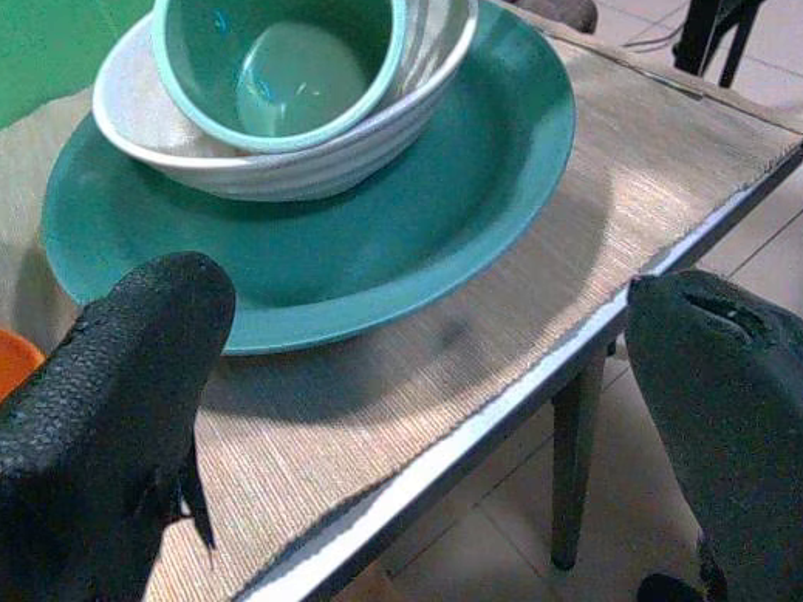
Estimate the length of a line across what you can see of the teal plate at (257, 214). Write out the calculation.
Actual size ~ 20.4 cm
Edge pixels: (54, 274), (575, 121)
Size in pixels = sqrt((575 - 54)**2 + (274 - 121)**2) = 543 px
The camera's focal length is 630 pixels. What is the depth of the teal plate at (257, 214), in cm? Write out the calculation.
Distance from the camera = focal length * actual size / size in pixels = 630 * 20.4 / 543 = 23.7 cm
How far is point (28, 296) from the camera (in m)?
0.276
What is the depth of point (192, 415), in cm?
8.7
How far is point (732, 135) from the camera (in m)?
0.256
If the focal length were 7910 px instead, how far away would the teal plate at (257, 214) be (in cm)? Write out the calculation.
Distance from the camera = focal length * actual size / size in pixels = 7910 * 20.4 / 543 = 297.2 cm
